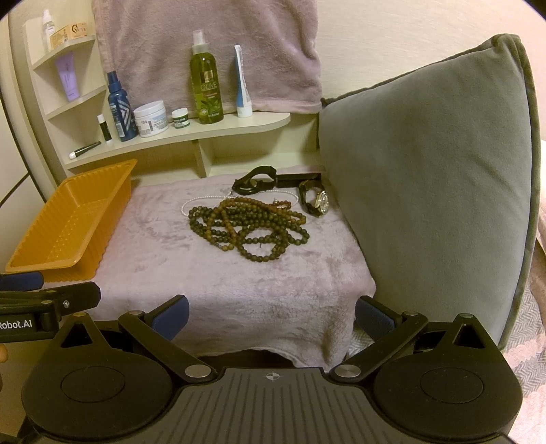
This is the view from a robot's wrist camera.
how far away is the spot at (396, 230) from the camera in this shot 25.7 centimetres.
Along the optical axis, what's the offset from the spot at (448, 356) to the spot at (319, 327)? 25.1 centimetres.
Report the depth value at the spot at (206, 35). 34.1 centimetres.
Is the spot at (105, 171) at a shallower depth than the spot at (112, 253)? No.
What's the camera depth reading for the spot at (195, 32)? 31.6 centimetres.
